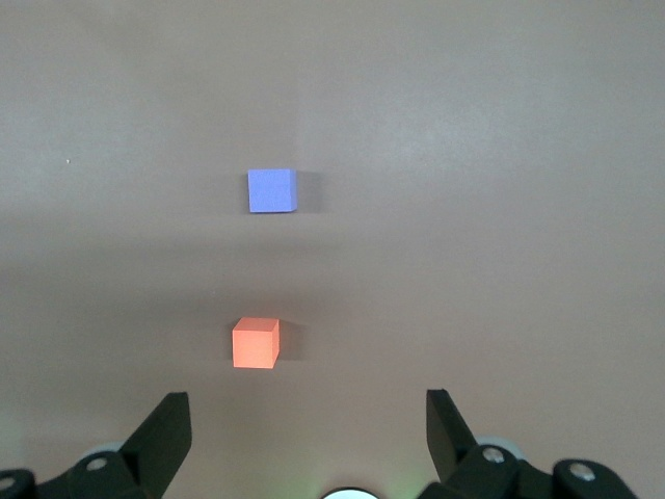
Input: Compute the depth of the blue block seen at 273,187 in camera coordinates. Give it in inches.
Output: 22.4 inches from the camera.
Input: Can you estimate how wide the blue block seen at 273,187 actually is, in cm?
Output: Around 6.6 centimeters across.
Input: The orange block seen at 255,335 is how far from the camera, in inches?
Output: That's 24.2 inches.
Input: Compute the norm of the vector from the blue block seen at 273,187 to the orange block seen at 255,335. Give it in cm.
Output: Looks like 22.5 centimeters.
